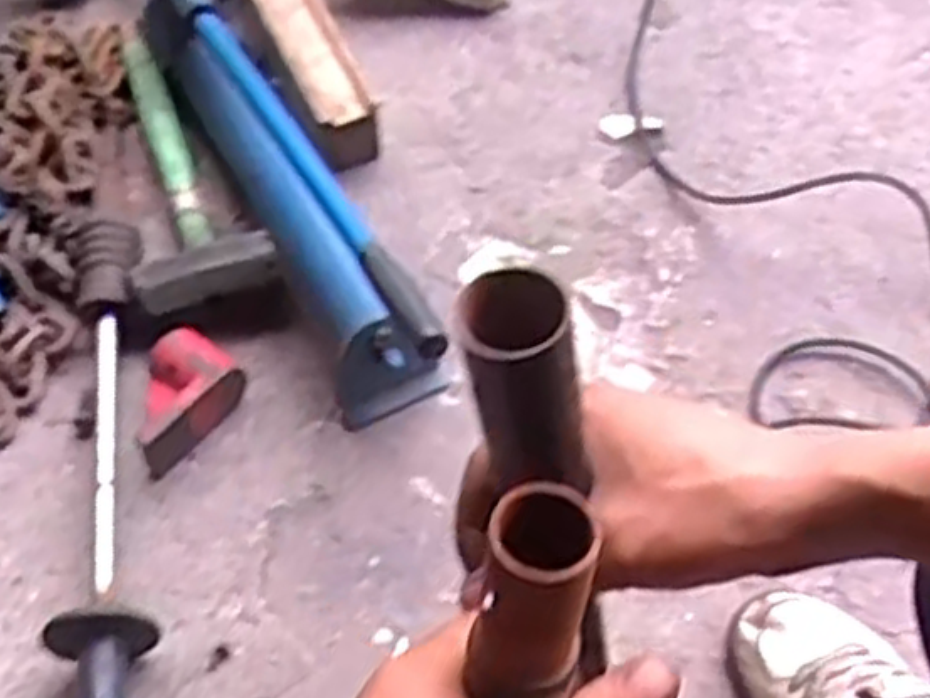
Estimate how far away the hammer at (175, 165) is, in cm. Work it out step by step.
Opposite edges: (125, 32), (278, 280)
Physical size parallel to the image plane: about 25.0 cm
Apparent size = sqrt((278 - 125)^2 + (280 - 32)^2) = 291 px
Focal length: about 1150 px
Depth = focal length * physical size / apparent size = 1150 * 25.0 / 291 = 98.8 cm
